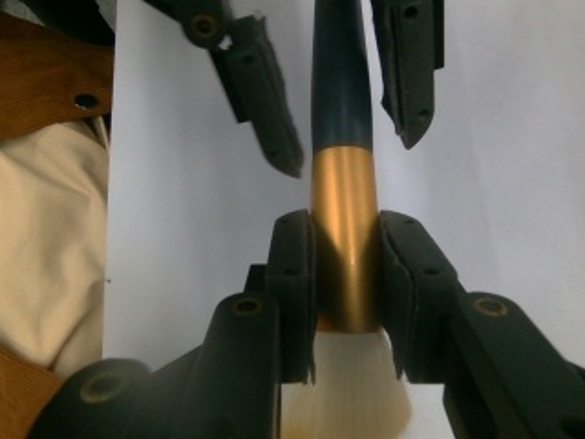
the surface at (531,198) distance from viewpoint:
16.0 centimeters.
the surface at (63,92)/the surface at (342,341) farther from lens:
The surface at (63,92).
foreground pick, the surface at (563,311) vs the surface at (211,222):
The surface at (563,311).
